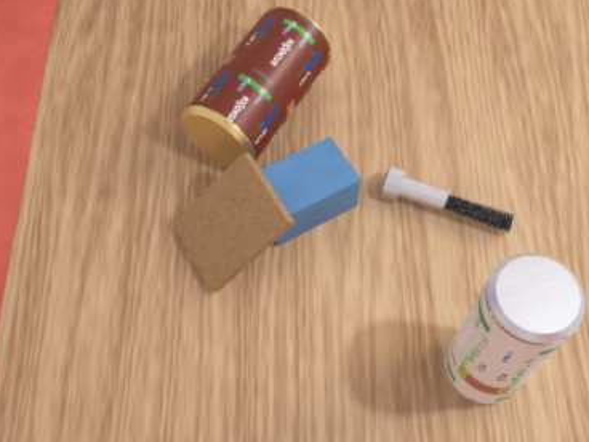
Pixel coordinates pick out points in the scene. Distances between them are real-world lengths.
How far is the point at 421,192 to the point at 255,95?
About 14.4cm
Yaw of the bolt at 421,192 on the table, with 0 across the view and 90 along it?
About 22°
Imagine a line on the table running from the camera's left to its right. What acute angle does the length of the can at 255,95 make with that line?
About 59°
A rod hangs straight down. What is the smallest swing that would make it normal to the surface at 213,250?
About 36°
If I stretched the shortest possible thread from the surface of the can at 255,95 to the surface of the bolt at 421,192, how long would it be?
About 8.7cm
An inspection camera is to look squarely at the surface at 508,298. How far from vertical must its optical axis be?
About 1°
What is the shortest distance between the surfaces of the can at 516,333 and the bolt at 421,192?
About 7.7cm
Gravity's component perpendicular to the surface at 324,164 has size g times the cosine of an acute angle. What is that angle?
About 0°
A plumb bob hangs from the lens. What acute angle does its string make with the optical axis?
About 28°
